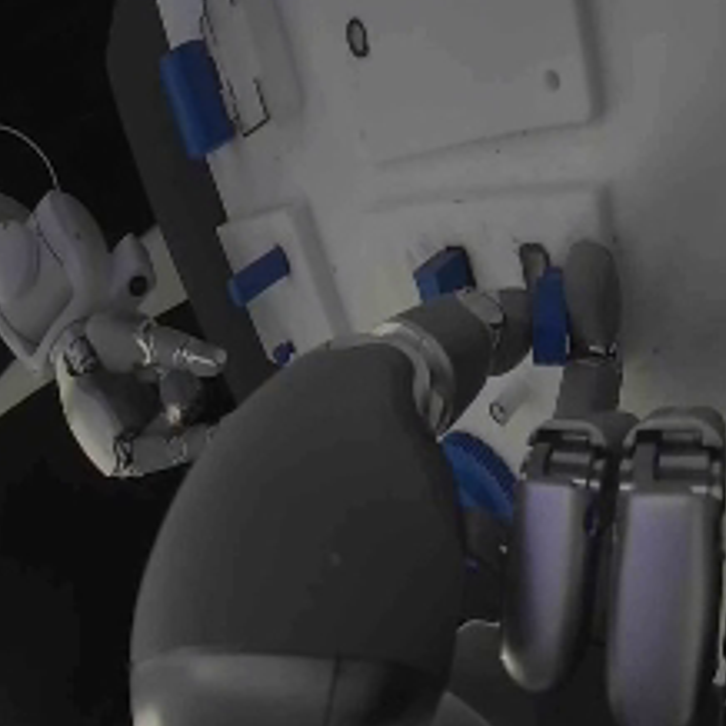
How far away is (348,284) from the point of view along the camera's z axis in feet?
0.84

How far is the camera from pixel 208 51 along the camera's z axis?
0.877 feet

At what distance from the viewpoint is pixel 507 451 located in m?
0.20

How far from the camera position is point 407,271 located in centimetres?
19.3

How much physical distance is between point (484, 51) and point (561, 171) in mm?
36

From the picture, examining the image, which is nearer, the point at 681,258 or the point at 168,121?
the point at 681,258

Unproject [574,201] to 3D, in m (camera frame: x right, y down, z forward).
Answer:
(0.057, -0.037, 0.113)

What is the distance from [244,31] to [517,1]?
0.15 m

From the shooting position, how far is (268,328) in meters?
0.37

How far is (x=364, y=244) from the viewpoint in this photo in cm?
22.7

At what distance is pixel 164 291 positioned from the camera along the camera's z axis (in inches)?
59.76

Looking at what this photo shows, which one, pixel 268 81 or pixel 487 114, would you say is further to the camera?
pixel 268 81

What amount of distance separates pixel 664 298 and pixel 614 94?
4.9 cm

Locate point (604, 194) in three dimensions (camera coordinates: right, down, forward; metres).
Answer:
(0.064, -0.038, 0.109)

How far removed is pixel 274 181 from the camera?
0.28 m

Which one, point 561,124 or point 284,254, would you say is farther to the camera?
point 284,254

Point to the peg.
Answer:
[544,311]

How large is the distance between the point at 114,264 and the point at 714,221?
40.6cm
